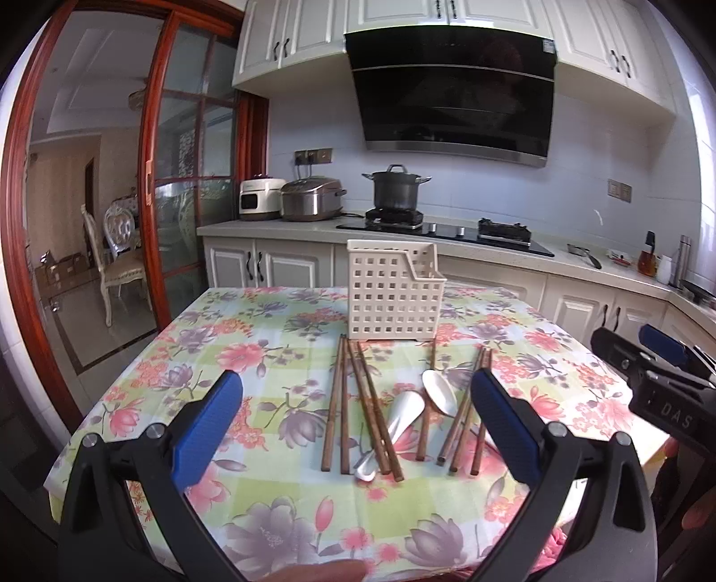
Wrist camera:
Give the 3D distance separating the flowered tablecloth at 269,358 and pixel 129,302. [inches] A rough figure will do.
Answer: 118 in
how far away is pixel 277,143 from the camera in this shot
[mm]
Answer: It's about 1551 mm away.
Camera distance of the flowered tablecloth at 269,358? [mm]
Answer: Depth: 379 mm.
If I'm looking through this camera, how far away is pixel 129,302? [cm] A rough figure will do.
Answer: Close to 225 cm.
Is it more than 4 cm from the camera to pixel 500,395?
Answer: yes
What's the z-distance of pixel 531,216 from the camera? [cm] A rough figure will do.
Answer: I'd say 116 cm.
